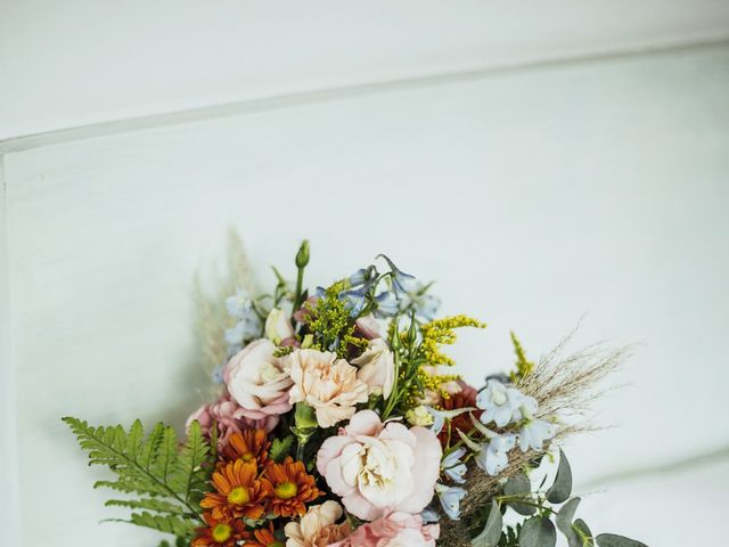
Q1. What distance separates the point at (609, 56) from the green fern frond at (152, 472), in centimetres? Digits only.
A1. 52.9

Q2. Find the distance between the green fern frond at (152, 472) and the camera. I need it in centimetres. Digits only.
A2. 55.1

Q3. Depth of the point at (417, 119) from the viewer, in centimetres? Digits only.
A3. 73.7

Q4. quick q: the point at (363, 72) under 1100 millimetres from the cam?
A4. Yes.

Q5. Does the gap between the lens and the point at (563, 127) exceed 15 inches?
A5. Yes.

